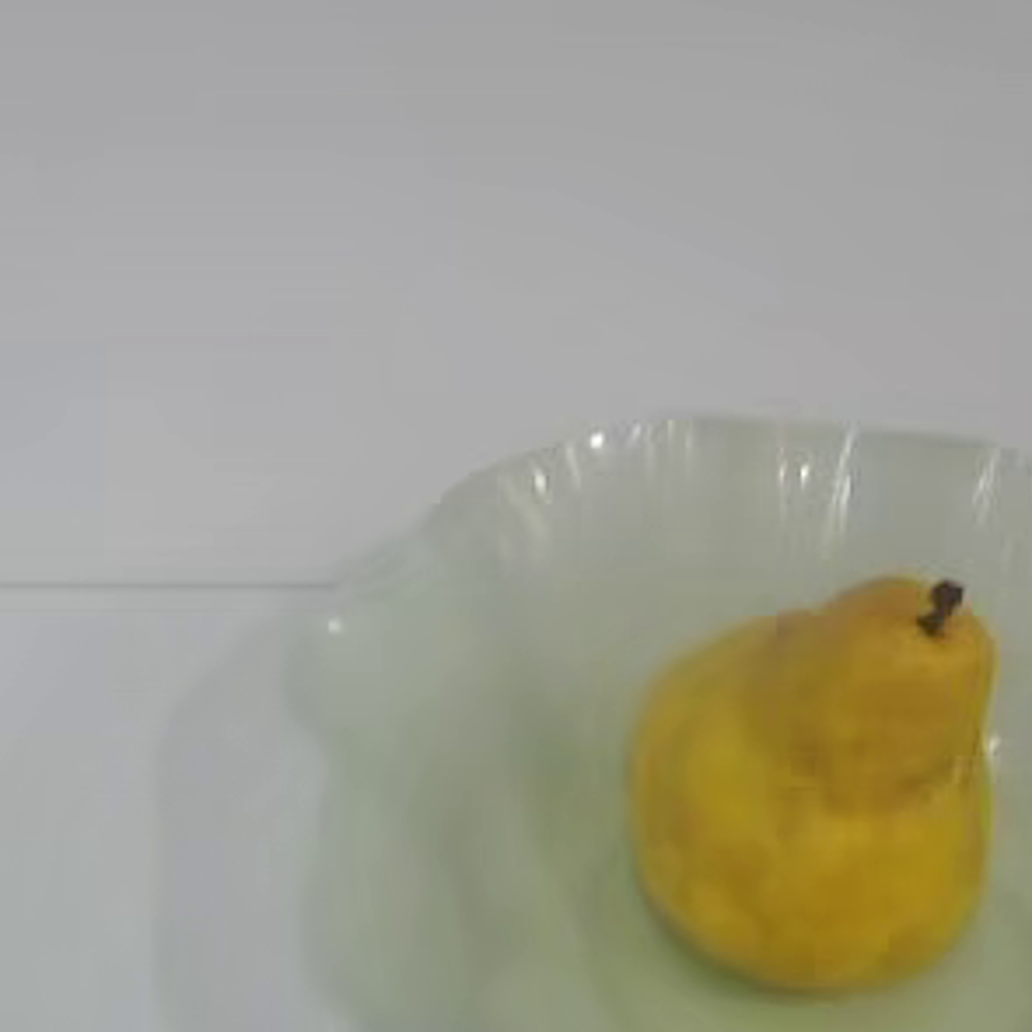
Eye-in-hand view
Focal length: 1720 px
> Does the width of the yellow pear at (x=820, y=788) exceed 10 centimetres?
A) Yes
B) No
B
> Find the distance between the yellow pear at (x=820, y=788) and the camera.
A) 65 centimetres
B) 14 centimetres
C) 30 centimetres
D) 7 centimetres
C
